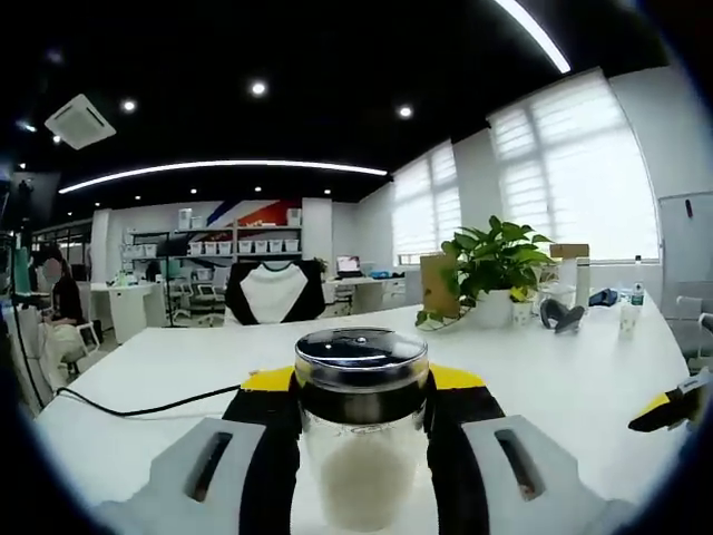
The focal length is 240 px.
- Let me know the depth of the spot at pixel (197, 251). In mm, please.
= 3957
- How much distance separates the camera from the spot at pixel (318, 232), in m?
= 5.097
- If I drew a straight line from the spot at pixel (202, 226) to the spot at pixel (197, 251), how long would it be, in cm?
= 55.5
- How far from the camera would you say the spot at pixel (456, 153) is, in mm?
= 2712
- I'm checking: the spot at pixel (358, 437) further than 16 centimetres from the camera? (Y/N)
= N
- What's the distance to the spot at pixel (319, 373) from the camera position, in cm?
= 7.5
